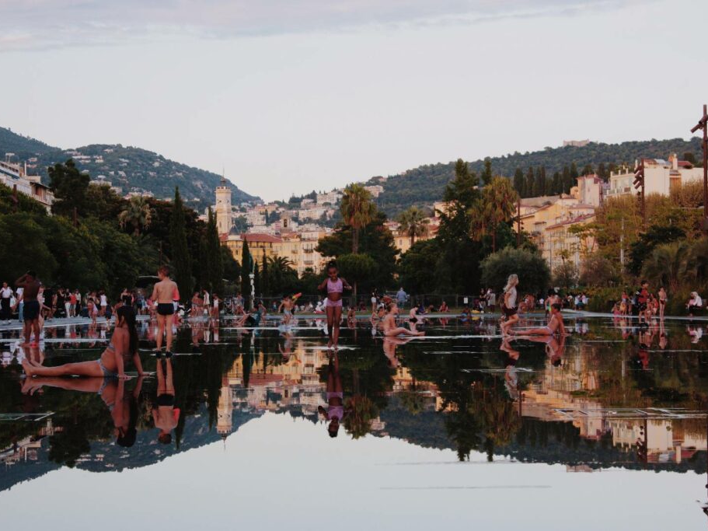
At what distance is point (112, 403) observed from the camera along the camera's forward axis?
35.7 ft

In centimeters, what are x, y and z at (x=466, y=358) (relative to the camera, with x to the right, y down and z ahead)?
(184, 153, 1790)

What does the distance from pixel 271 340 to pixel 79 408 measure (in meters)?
15.1

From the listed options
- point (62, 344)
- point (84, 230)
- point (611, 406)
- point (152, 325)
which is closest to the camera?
point (611, 406)

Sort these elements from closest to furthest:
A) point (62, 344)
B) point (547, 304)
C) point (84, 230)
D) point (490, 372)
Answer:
point (490, 372)
point (62, 344)
point (547, 304)
point (84, 230)

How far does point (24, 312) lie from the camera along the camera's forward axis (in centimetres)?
2157

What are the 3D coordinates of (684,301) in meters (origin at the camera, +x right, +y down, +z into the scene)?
(13.94, 1.51, 46.05)

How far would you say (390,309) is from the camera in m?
27.0

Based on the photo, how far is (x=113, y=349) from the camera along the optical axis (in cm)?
1404

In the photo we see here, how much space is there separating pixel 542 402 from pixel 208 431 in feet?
11.7

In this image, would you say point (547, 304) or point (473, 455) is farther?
point (547, 304)

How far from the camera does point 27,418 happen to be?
9.78 m

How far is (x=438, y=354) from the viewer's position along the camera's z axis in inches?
758

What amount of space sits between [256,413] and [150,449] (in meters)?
2.36

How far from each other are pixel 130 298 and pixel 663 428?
10.9m

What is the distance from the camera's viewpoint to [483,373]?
14.6 metres

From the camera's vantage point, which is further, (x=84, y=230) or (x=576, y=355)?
(x=84, y=230)

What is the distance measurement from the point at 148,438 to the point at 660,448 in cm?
391

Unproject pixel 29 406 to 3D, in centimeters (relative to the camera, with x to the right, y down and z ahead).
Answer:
(-317, 138, 1072)

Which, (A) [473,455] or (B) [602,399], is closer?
(A) [473,455]

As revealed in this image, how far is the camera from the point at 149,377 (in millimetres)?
13963

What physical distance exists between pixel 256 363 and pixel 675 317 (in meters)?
30.8

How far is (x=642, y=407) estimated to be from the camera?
33.9 feet
